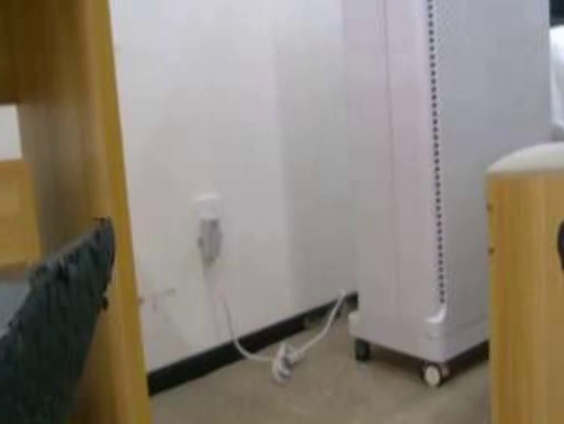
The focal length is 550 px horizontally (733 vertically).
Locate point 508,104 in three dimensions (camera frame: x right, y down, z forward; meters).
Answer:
(0.592, -0.210, 1.417)

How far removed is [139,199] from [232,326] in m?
0.413

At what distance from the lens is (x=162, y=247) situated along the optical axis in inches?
59.65

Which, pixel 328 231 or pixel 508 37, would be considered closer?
pixel 508 37

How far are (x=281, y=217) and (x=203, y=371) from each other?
44.1cm

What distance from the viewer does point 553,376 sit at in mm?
984

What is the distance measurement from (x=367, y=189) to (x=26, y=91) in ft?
2.735

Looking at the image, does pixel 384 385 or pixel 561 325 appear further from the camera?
pixel 384 385

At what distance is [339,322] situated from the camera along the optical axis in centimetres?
185.0

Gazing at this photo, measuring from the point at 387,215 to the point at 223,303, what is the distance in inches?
21.61

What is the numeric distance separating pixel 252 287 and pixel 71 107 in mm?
1011

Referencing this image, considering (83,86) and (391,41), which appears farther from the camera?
(391,41)

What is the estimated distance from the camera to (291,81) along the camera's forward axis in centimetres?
176.7

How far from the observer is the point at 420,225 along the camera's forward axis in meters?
1.305

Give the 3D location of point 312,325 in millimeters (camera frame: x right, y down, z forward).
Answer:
(106, 293, 1853)

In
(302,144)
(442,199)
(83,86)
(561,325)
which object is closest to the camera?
(83,86)

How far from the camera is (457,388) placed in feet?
4.303

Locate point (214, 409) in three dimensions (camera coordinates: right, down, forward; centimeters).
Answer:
(-17.0, 37.3, 135.6)

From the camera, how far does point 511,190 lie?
1002 millimetres

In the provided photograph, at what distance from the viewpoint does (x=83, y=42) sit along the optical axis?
0.691m

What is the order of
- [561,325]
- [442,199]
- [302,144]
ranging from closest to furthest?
[561,325]
[442,199]
[302,144]

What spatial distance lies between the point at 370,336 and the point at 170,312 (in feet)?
1.836

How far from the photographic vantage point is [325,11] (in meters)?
1.842
